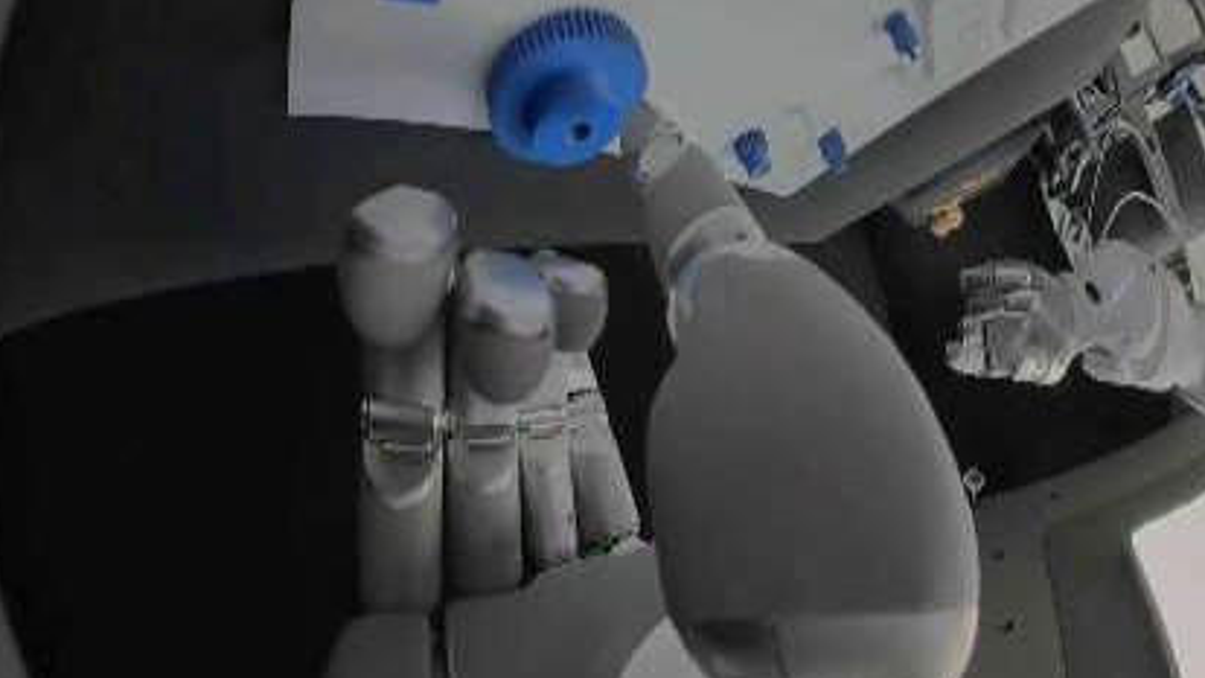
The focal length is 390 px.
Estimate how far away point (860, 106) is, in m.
0.240
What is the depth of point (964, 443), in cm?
217.0
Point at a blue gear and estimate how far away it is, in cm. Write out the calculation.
Pixel: (566, 88)
Opposite edges: (505, 146), (627, 24)
Size in pixels = √((627 − 505)² + (146 − 24)²) = 173 px
Actual size ≈ 5.6 cm
Depth = focal length × actual size ÷ size in pixels = 390 × 5.6 ÷ 173 = 12.6 cm
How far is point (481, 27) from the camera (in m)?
0.103
